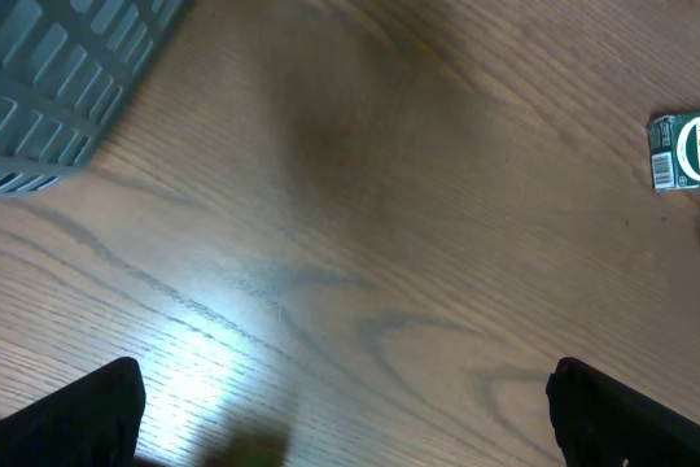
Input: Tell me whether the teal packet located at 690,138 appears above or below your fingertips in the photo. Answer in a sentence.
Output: In the photo, the teal packet located at 690,138 is above the fingertips.
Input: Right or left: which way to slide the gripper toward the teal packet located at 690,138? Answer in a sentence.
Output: Horizontally, the teal packet located at 690,138 is offset from the gripper to the right.
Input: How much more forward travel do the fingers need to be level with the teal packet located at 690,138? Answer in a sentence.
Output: Only counting the approach direction, the teal packet located at 690,138 is forward of the fingertip plane by 11.3 in.
